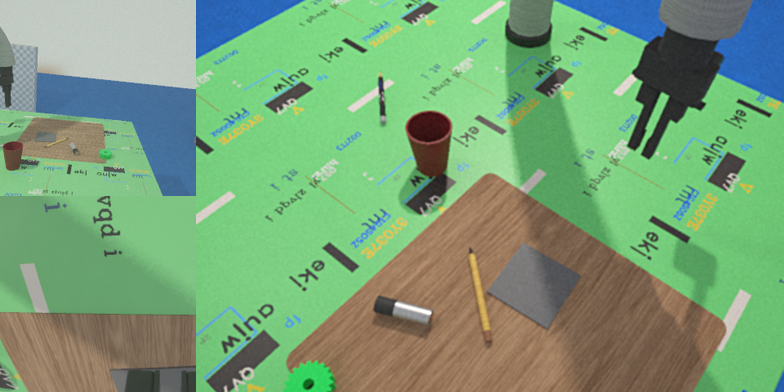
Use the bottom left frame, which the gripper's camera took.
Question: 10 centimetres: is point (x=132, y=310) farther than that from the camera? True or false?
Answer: True.

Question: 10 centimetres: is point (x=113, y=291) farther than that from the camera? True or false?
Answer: True.

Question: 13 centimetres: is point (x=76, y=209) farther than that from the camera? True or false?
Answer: True.

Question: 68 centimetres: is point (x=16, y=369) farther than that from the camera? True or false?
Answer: False.

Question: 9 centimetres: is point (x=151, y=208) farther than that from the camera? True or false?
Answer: True.

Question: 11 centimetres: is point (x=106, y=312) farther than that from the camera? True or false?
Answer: True.

